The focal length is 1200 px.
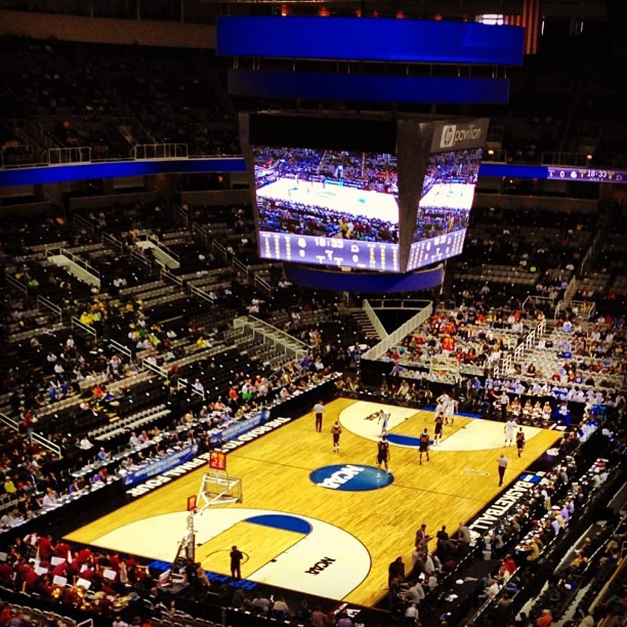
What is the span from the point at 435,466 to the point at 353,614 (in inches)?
409

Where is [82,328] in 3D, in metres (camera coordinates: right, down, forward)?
(-7.48, 0.50, 38.97)

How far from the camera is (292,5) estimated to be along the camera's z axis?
53.2m

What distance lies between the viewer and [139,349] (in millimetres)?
39062

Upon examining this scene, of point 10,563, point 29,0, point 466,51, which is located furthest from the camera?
point 29,0

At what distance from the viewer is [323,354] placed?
43.8 metres

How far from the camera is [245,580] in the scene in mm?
26219

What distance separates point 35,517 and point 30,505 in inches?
29.4

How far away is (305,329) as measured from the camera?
45625mm

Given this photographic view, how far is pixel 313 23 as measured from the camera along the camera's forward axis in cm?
2909

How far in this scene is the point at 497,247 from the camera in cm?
5219

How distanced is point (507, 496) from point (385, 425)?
15.4 ft

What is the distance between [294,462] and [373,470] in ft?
7.42

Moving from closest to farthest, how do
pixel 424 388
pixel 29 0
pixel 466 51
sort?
1. pixel 466 51
2. pixel 424 388
3. pixel 29 0

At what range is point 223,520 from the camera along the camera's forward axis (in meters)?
30.1

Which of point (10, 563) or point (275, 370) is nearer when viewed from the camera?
point (10, 563)

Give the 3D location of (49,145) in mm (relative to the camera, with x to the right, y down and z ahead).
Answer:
(-9599, -6110, 43719)

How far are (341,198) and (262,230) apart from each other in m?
2.77

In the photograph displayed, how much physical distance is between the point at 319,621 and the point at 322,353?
21.5m

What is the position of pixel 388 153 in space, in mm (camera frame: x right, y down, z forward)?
(1816, -3878, 29219)

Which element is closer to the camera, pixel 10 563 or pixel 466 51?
pixel 10 563

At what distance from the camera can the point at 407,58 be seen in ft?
95.8

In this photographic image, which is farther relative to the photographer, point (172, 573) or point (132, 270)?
point (132, 270)
